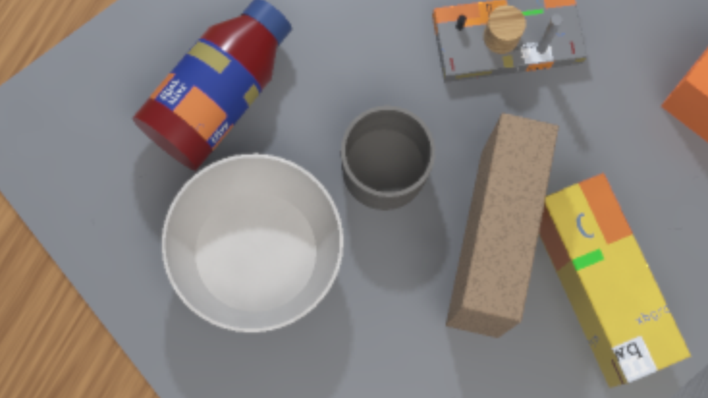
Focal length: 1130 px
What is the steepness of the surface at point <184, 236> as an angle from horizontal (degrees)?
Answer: 63 degrees
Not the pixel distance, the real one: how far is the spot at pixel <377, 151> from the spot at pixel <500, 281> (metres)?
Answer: 0.135m
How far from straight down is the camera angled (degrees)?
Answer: 13 degrees
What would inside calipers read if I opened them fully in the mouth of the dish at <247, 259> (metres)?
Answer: 0.099m
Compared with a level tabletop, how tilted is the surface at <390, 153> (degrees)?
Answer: 0 degrees
